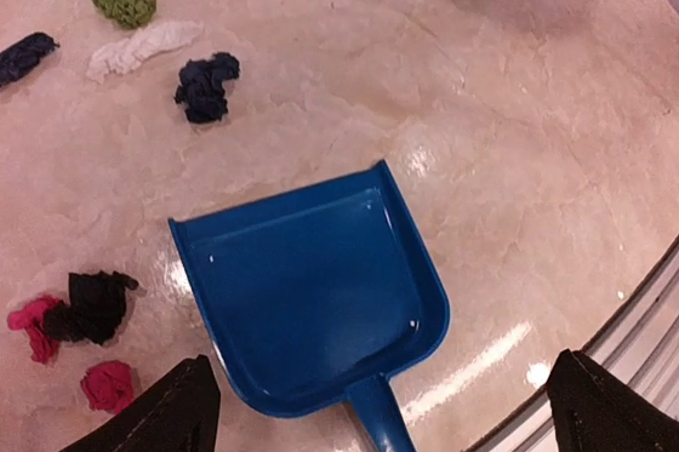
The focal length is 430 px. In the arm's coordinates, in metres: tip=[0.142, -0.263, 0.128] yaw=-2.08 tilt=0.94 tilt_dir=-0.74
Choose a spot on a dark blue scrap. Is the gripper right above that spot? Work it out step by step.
Dark blue scrap: at (201, 76)
Going straight down, the gripper lands at: (309, 373)
Offset right in the image ≈ -0.073 m
Offset up in the image ≈ 0.153 m
Image right, in the arm's axes = (cos(yaw), sin(yaw)) = (cos(-2.08), sin(-2.08)) = (-0.487, -0.873)
Image up, in the arm's axes = (-sin(yaw), cos(yaw)) = (0.873, -0.487)
Move = offset right * image right + offset up * image up = -0.073 * (-0.487, -0.873) + 0.153 * (0.873, -0.487) = (0.169, -0.011) m
Target = tip + move = (0.142, -0.263) + (0.169, -0.011) = (0.311, -0.274) m
Length of the move = sqrt(0.169^2 + (-0.011)^2) = 0.169 m
Lined up (within 0.02 m)? 0.169 >= 0.02, so no
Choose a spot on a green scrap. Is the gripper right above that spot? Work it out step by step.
Green scrap: at (124, 1)
Going straight down, the gripper lands at: (309, 373)
Offset right in the image ≈ -0.138 m
Offset up in the image ≈ 0.204 m
Image right, in the arm's axes = (cos(yaw), sin(yaw)) = (cos(-2.08), sin(-2.08)) = (-0.487, -0.873)
Image up, in the arm's axes = (-sin(yaw), cos(yaw)) = (0.873, -0.487)
Move = offset right * image right + offset up * image up = -0.138 * (-0.487, -0.873) + 0.204 * (0.873, -0.487) = (0.245, 0.021) m
Target = tip + move = (0.142, -0.263) + (0.245, 0.021) = (0.387, -0.242) m
Length of the move = sqrt(0.245^2 + 0.021^2) = 0.246 m
Lined up (within 0.02 m)? 0.246 >= 0.02, so no
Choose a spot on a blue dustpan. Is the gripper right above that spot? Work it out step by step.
Blue dustpan: at (320, 297)
Going straight down, the gripper lands at: (309, 373)
Offset right in the image ≈ 0.005 m
Offset up in the image ≈ 0.040 m
Image right, in the arm's axes = (cos(yaw), sin(yaw)) = (cos(-2.08), sin(-2.08)) = (-0.487, -0.873)
Image up, in the arm's axes = (-sin(yaw), cos(yaw)) = (0.873, -0.487)
Move = offset right * image right + offset up * image up = 0.005 * (-0.487, -0.873) + 0.040 * (0.873, -0.487) = (0.032, -0.024) m
Target = tip + move = (0.142, -0.263) + (0.032, -0.024) = (0.174, -0.287) m
Length of the move = sqrt(0.032^2 + (-0.024)^2) = 0.040 m
Lined up (within 0.02 m)? 0.040 >= 0.02, so no
